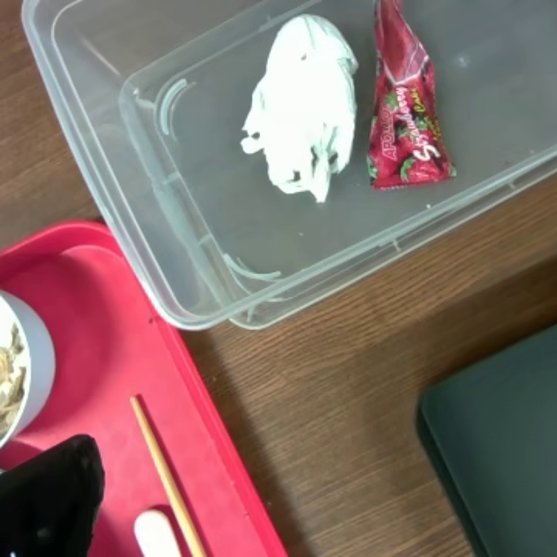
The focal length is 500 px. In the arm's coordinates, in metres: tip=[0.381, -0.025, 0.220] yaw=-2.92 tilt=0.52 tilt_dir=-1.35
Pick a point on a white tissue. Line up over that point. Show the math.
White tissue: at (304, 102)
Going straight down, the gripper lands at: (343, 363)
Error right in the image ≈ -0.024 m
Error up in the image ≈ 0.157 m
Image right, in the arm's axes = (cos(yaw), sin(yaw)) = (cos(-2.92), sin(-2.92)) = (-0.976, -0.220)
Image up, in the arm's axes = (-sin(yaw), cos(yaw)) = (0.220, -0.976)
Move = error right · image right + error up · image up = -0.024 · (-0.976, -0.220) + 0.157 · (0.220, -0.976) = (0.058, -0.148) m
Goal = tip + move = (0.381, -0.025) + (0.058, -0.148) = (0.439, -0.173) m
Distance to move = √(0.058² + (-0.148)²) = 0.159 m
Lined up before moving (within 0.02 m)? 0.159 ≥ 0.02, so no
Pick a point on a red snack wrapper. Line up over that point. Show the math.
Red snack wrapper: at (406, 155)
Going straight down, the gripper lands at: (343, 363)
Error right in the image ≈ 0.038 m
Error up in the image ≈ 0.129 m
Image right, in the arm's axes = (cos(yaw), sin(yaw)) = (cos(-2.92), sin(-2.92)) = (-0.976, -0.220)
Image up, in the arm's axes = (-sin(yaw), cos(yaw)) = (0.220, -0.976)
Move = error right · image right + error up · image up = 0.038 · (-0.976, -0.220) + 0.129 · (0.220, -0.976) = (-0.009, -0.134) m
Goal = tip + move = (0.381, -0.025) + (-0.009, -0.134) = (0.372, -0.159) m
Distance to move = √((-0.009)² + (-0.134)²) = 0.134 m
Lined up before moving (within 0.02 m)? 0.134 ≥ 0.02, so no
